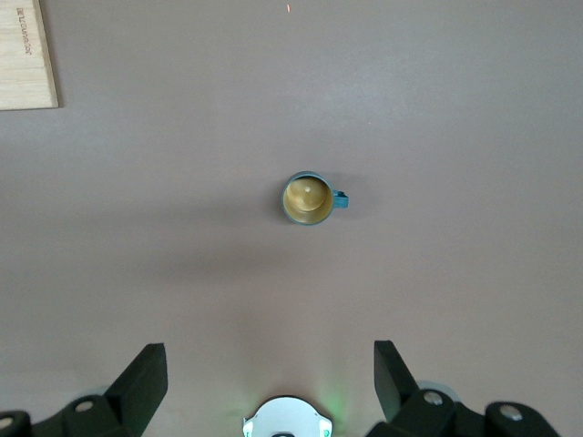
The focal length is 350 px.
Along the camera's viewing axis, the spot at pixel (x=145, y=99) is 612 millimeters out.
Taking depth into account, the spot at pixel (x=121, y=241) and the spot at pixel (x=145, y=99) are 268 millimeters apart.
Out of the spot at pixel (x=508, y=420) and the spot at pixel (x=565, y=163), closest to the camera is the spot at pixel (x=508, y=420).
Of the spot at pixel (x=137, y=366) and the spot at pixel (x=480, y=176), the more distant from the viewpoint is the spot at pixel (x=480, y=176).
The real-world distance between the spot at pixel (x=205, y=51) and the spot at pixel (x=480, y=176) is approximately 524 millimeters.
